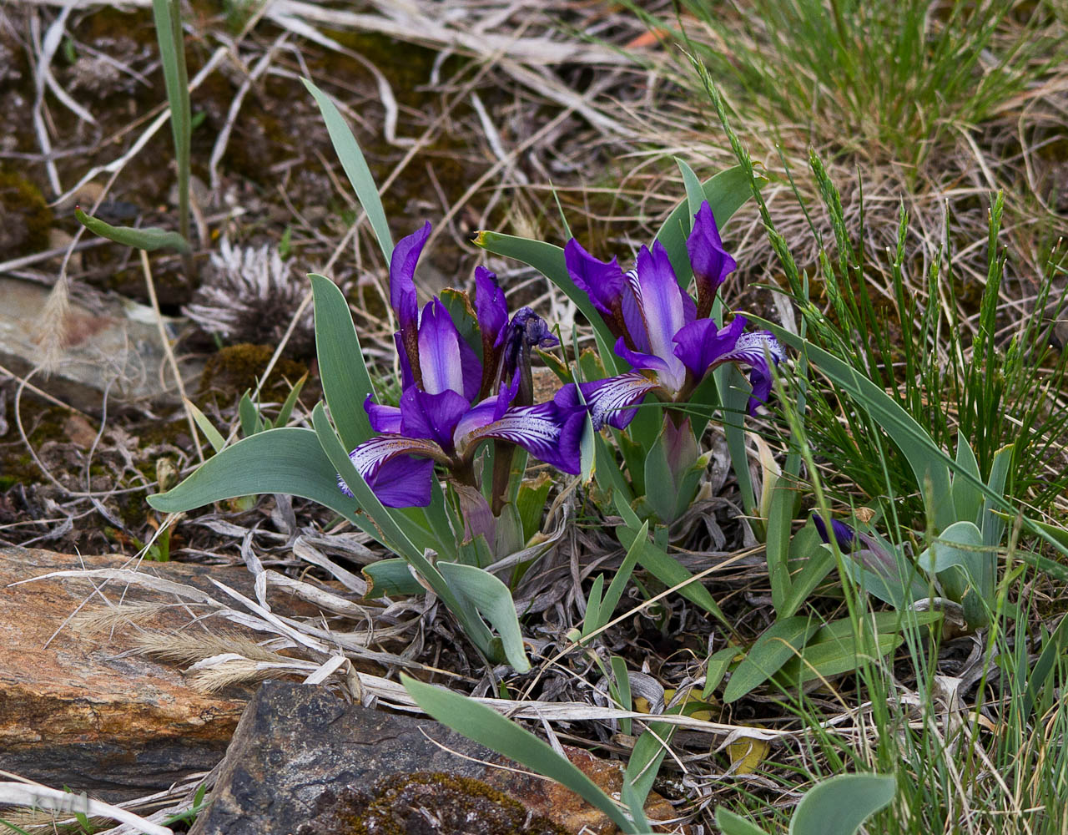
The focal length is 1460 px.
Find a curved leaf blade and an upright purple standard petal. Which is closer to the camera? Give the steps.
Curved leaf blade: at (510, 743), depth ≈ 35.2 cm
Upright purple standard petal: at (407, 290), depth ≈ 41.4 cm
Depths: 35.2 < 41.4
Closer to the camera: curved leaf blade
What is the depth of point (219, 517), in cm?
52.4
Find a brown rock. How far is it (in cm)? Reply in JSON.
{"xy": [365, 762], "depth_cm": 39.2}
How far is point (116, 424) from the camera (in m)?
0.573
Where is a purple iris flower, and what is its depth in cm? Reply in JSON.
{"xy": [457, 392], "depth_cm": 40.9}
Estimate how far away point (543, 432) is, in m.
0.404
